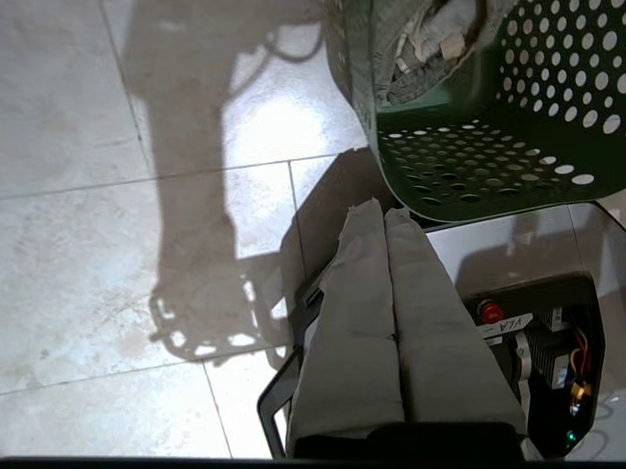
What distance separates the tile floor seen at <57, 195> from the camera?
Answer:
66.8 centimeters.
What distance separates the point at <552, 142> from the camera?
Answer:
45.5 centimeters.
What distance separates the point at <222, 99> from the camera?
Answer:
64.0 centimeters.
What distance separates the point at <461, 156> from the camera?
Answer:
48.3 centimeters.
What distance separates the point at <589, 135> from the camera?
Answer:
41.3 centimeters.
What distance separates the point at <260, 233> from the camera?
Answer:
72.3 centimeters.
